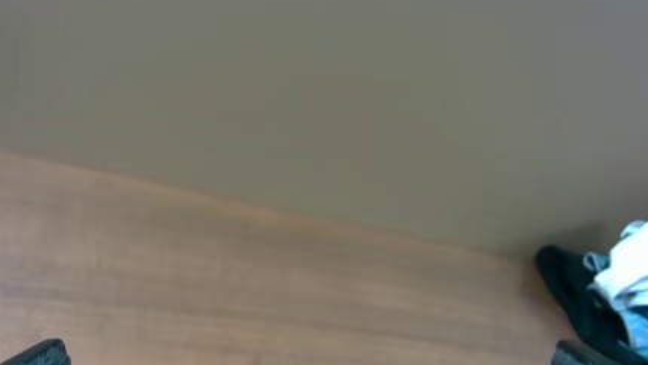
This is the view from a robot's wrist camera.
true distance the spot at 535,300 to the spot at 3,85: 70.2 cm
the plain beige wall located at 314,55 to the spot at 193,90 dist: 14.5 cm
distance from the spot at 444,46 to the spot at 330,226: 27.0 cm
